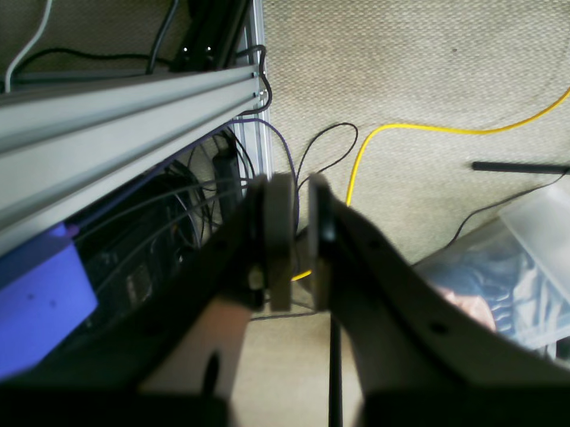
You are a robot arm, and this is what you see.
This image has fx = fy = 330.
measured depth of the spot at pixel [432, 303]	63mm
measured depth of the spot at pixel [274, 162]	669mm
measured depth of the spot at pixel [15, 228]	152mm
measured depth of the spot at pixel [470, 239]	678mm
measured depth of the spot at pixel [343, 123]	611mm
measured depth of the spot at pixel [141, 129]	245mm
